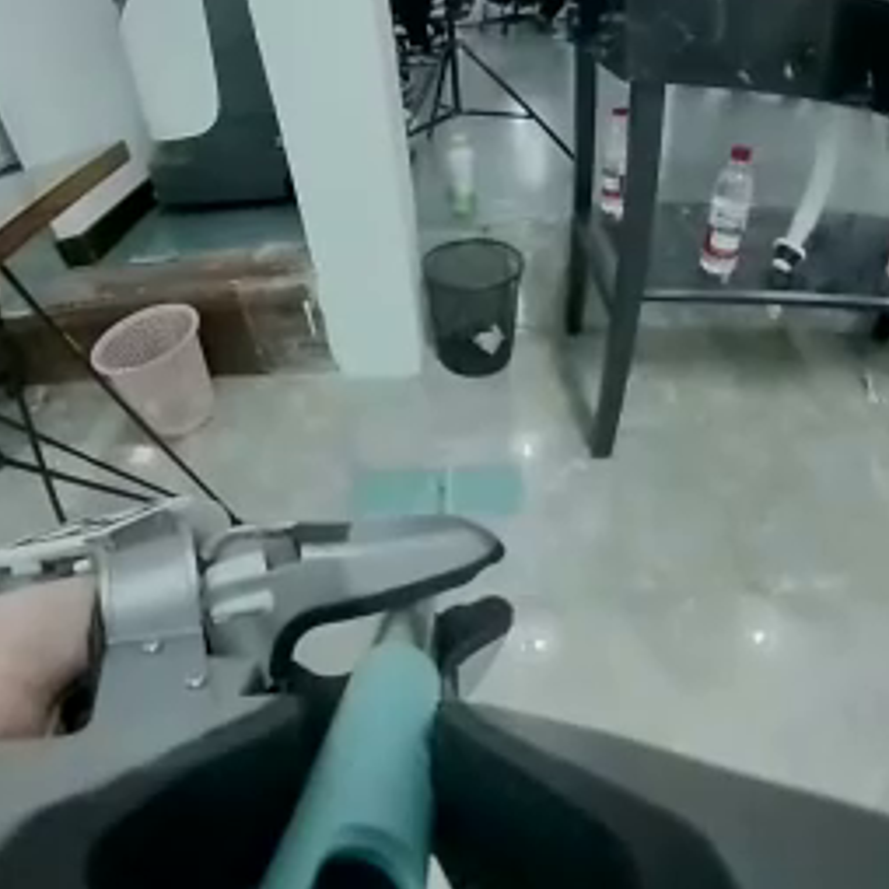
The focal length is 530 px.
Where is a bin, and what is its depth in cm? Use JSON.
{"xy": [474, 306], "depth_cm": 113.3}
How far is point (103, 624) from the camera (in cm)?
13.4
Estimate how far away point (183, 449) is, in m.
1.244
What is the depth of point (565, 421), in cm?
111.6
